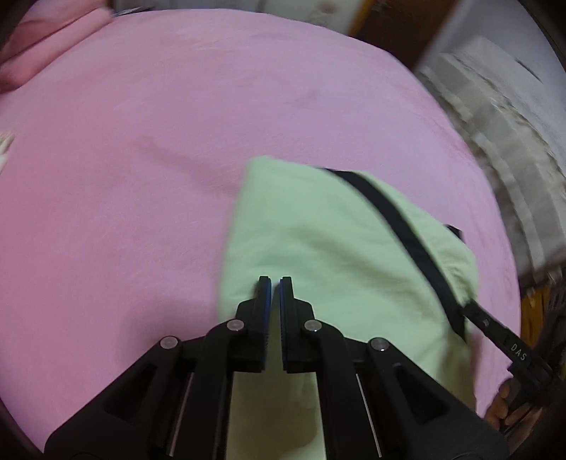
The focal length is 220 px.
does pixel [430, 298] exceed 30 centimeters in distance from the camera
no
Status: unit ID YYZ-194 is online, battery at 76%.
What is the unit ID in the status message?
The unit ID is YYZ-194.
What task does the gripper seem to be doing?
It seems to be handling or folding a piece of cloth.
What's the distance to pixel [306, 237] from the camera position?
approximately 13.4 centimeters
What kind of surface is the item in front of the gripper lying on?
It is lying on a broad pink surface that looks like a fabric cover.
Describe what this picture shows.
A light green cloth item with a black band lies on a pink surface, with black gripper fingers reaching in from the bottom and another black gripper at the right edge.
